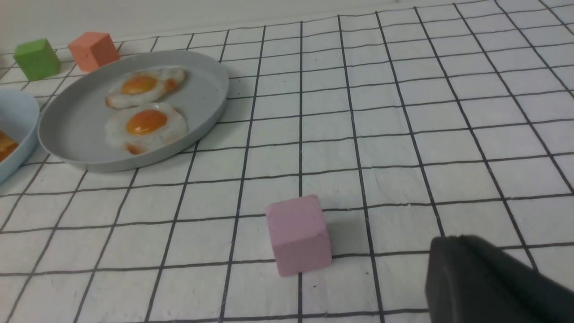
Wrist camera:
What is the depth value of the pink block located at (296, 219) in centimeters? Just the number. 25.0
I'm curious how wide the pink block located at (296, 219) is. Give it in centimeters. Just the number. 3.4
